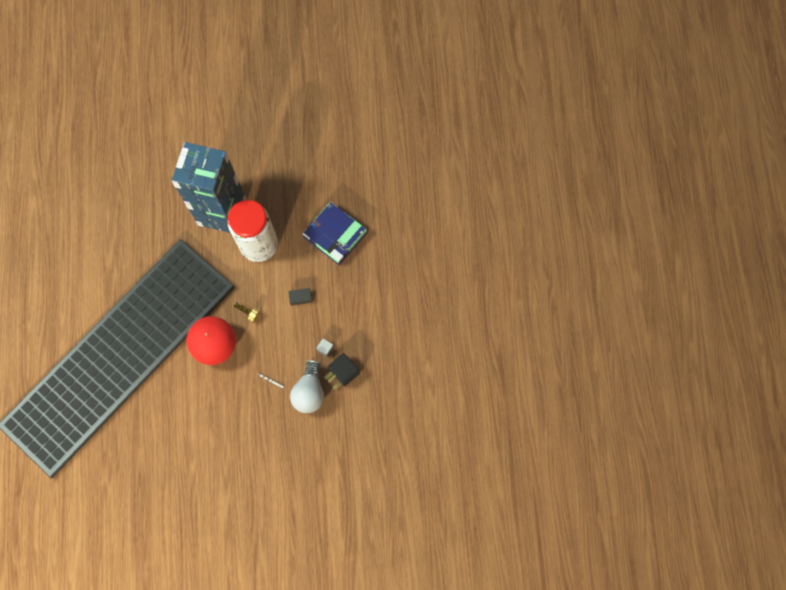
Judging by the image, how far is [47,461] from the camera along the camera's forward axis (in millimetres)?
1669

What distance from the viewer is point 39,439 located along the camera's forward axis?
1680 millimetres

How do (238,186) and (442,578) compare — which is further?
(238,186)

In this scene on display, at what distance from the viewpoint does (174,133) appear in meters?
1.84

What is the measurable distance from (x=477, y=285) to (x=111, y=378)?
63.7 centimetres

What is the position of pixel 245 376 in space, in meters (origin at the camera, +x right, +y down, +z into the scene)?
(-0.249, 0.136, 1.719)

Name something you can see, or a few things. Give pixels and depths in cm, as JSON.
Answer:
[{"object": "plug", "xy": [342, 371], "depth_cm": 168.3}, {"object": "keyboard", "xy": [115, 358], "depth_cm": 171.5}]

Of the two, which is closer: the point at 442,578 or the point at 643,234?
the point at 442,578

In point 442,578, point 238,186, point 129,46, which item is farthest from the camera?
point 129,46

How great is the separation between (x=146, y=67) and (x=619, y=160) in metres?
0.88

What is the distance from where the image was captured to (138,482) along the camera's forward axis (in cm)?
167.4

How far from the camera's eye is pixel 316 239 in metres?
1.76

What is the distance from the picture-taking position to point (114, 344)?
5.647 feet

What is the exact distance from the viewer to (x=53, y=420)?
1.69 m

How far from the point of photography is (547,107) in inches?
72.62

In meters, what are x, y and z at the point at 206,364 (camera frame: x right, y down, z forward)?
(-0.308, 0.115, 1.689)

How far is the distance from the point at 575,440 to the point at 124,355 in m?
0.76

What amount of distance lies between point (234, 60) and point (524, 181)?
579mm
